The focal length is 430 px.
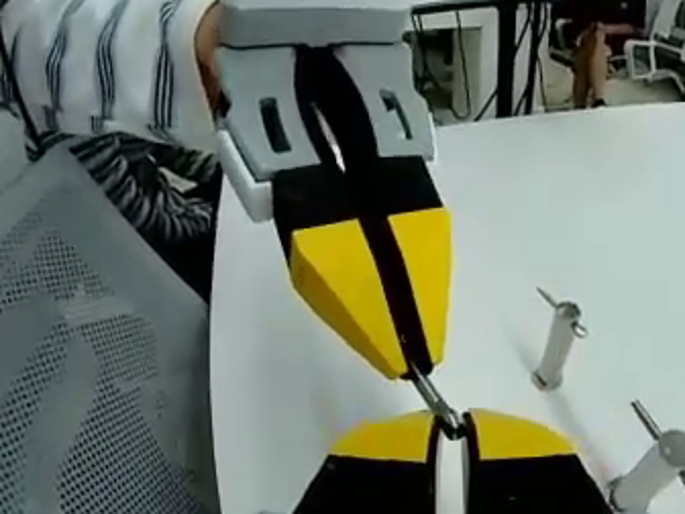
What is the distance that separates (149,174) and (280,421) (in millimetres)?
602

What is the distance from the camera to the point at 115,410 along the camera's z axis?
0.217 metres

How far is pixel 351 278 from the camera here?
0.384 feet

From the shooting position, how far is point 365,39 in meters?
0.158

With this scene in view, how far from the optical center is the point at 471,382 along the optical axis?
0.800 feet

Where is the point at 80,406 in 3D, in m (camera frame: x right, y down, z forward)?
(-0.148, 0.083, 0.196)

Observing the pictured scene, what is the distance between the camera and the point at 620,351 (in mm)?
235

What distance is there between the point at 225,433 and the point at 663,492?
250mm

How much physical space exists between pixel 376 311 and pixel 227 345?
20.8 centimetres

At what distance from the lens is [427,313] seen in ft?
0.390

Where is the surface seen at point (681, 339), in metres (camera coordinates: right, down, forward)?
(0.229, 0.064, 0.227)

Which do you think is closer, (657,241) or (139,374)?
(139,374)

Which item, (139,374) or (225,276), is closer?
(139,374)

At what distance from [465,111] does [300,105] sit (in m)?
2.151

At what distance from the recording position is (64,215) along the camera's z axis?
23.9 centimetres

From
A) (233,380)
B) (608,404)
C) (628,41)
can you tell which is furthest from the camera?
(628,41)

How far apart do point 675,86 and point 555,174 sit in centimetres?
346.1

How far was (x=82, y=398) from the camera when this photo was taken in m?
0.201

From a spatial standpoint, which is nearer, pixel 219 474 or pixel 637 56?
pixel 219 474

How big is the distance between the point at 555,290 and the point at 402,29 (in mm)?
220

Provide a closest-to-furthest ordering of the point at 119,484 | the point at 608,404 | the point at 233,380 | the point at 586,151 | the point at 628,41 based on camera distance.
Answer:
the point at 119,484, the point at 608,404, the point at 233,380, the point at 586,151, the point at 628,41

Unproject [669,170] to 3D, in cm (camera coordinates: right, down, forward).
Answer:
(38.2, -9.8, 39.6)

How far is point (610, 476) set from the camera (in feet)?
0.576
